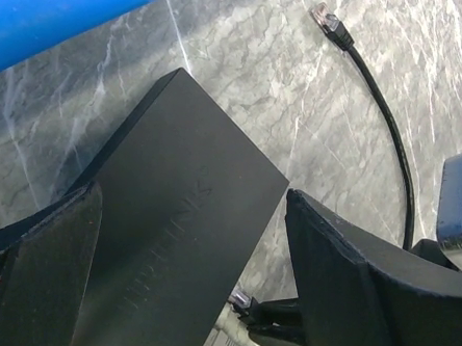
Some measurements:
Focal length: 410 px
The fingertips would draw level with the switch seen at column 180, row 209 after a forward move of 1 inch.
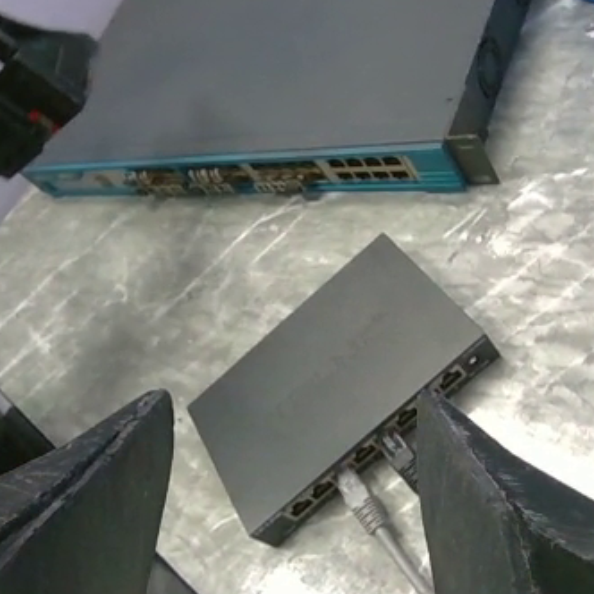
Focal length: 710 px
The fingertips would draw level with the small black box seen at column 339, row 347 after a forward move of 6 inches.
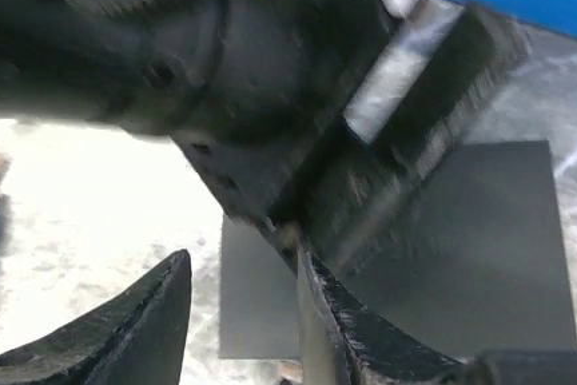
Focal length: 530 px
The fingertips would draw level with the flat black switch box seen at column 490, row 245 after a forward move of 2 inches.
